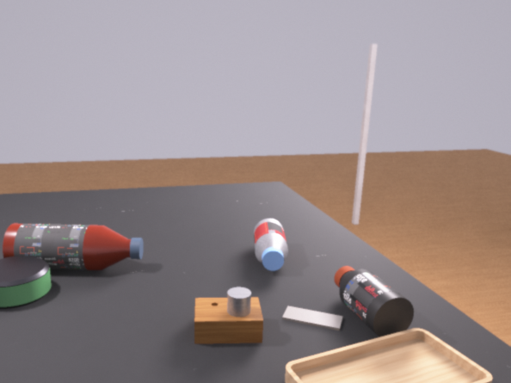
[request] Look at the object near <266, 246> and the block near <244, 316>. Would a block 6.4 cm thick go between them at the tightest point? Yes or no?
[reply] Yes
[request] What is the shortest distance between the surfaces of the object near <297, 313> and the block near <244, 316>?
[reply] 2.9 cm
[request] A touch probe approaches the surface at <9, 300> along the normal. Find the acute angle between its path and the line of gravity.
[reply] 90°
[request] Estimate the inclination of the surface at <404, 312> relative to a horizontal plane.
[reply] 90°
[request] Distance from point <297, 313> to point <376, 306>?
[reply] 9.7 cm
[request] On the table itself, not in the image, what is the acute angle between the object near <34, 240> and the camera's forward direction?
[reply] 87°
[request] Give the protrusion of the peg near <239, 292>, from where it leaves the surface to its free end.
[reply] 2.2 cm
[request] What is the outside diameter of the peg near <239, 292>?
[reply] 2.6 cm
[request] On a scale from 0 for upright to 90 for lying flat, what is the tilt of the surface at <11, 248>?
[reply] 17°
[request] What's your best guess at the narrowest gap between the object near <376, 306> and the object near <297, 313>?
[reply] 1.2 cm
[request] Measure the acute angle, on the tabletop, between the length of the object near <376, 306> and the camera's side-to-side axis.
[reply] 71°
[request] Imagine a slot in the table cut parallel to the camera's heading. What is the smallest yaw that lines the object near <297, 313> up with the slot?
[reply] 73°
